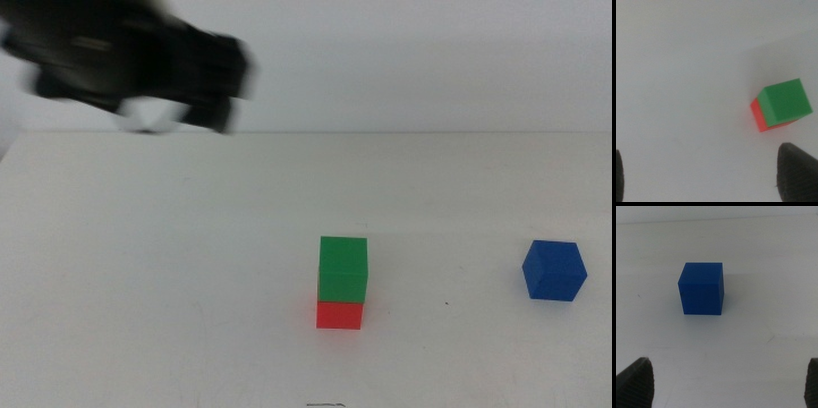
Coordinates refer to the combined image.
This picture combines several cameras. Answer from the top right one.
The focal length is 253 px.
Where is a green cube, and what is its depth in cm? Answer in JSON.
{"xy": [786, 101], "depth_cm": 31.3}
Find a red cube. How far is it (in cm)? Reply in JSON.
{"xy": [757, 114], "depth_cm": 39.6}
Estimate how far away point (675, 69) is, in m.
0.444
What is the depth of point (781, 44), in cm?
44.9
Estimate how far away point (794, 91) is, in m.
0.313
